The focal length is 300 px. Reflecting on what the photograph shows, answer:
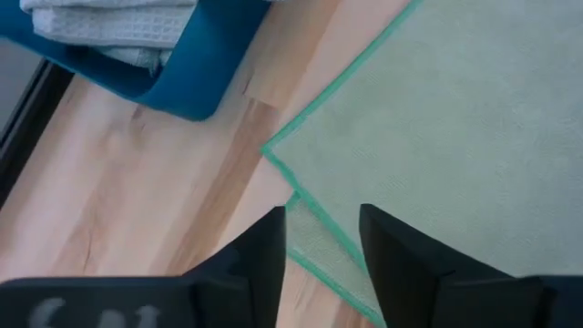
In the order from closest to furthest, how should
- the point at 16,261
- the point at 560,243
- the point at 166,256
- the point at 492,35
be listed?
1. the point at 560,243
2. the point at 492,35
3. the point at 166,256
4. the point at 16,261

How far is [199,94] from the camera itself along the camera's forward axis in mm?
210

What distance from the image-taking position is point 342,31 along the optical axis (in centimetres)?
21.7

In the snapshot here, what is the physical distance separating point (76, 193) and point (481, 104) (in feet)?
1.07

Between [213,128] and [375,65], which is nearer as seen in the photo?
[375,65]

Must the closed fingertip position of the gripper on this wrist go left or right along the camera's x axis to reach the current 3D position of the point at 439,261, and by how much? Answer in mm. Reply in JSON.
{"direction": "right", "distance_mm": 21}

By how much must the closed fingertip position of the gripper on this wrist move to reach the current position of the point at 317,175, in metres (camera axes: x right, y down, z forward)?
(0.006, -0.013, 0.091)

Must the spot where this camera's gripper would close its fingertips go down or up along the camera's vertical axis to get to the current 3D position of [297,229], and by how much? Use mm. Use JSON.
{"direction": "down", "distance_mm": 23}

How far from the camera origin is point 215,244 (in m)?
0.21

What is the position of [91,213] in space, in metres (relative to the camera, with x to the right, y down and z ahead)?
(-0.174, 0.040, 0.251)

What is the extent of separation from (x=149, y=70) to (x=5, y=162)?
17.3 cm

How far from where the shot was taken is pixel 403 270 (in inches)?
2.83

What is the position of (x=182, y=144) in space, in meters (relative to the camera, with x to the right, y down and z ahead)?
(-0.090, -0.018, 0.238)

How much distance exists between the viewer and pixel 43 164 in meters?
0.28

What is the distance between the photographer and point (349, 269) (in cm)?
18.3

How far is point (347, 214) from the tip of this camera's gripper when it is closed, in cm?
8.5

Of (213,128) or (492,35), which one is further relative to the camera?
(213,128)

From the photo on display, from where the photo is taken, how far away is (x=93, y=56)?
0.27 metres

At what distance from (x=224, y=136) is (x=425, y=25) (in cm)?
16.4

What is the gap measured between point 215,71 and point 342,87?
93 millimetres

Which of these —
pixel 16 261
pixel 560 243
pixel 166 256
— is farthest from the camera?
pixel 16 261

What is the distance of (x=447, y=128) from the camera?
18.3 centimetres

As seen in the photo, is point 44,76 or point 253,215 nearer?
point 253,215

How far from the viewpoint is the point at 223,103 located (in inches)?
9.24

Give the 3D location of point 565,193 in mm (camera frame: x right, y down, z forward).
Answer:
(148, 15, 159)

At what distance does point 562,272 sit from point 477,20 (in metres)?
0.16
